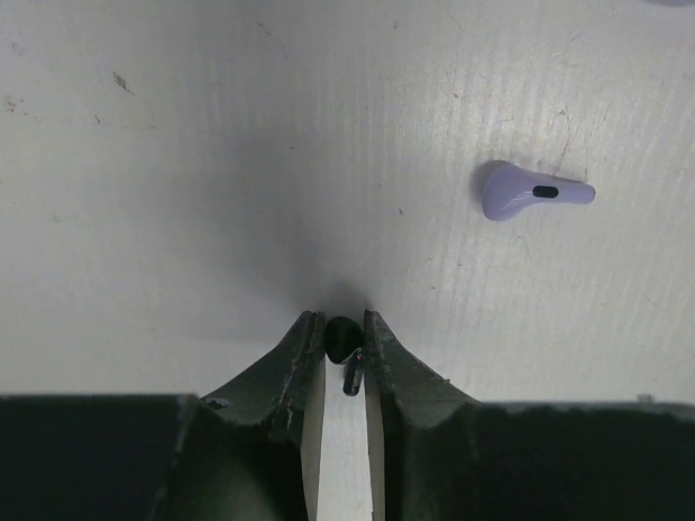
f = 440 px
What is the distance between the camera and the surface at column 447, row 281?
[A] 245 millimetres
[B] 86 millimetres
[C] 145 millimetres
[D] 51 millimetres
C

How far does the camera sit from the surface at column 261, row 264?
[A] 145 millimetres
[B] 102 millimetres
A

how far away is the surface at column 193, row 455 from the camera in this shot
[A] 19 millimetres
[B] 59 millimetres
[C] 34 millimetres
C

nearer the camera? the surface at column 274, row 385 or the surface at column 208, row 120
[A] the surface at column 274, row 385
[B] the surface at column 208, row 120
A

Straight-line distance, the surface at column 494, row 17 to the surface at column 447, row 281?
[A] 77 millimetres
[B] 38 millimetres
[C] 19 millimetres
A

